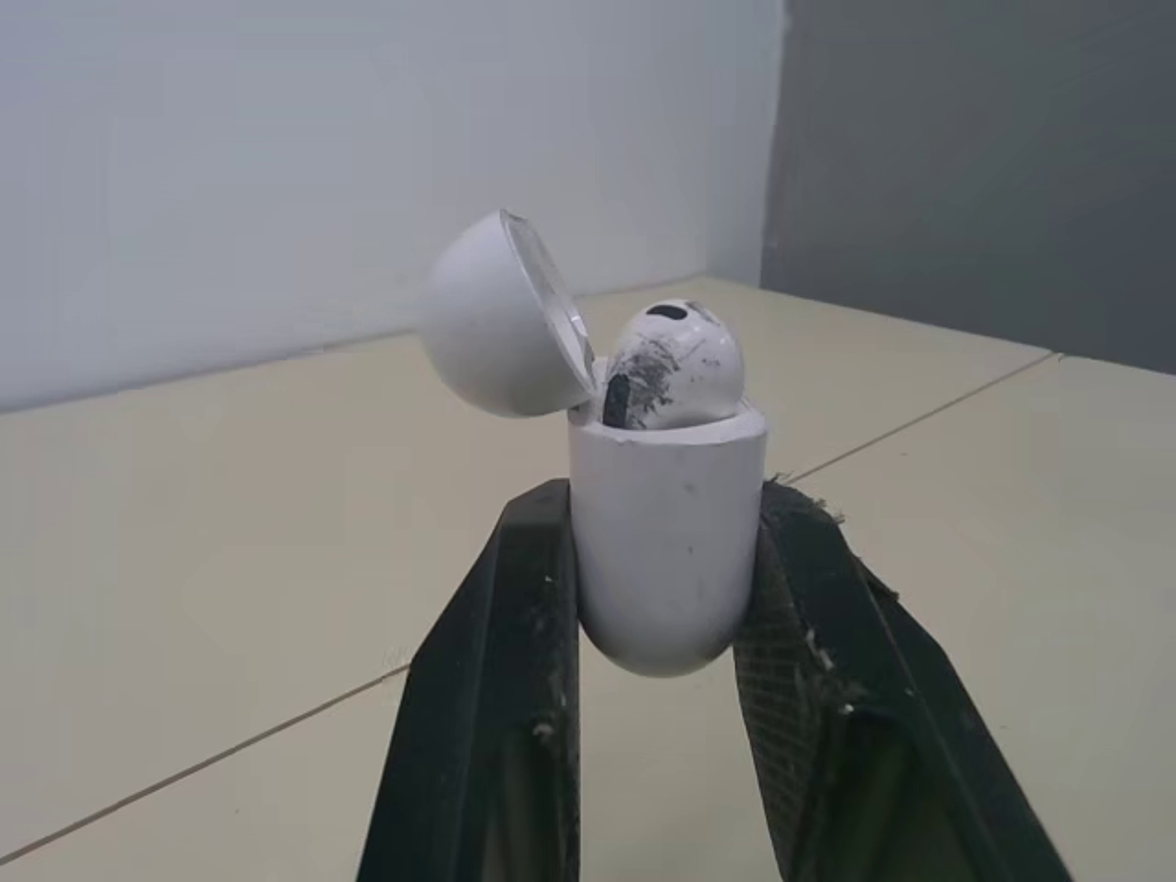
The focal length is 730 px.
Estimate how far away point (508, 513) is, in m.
0.08
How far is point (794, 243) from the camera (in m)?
0.84
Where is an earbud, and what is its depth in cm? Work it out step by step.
Position in the image: (675, 366)
Edge pixels: (609, 364), (743, 364)
Apparent span = 743 - 609 = 134 px
Real span: about 1.4 cm
Depth = focal length * real span / apparent span = 730 * 1.4 / 134 = 7.6 cm
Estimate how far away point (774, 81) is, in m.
0.81
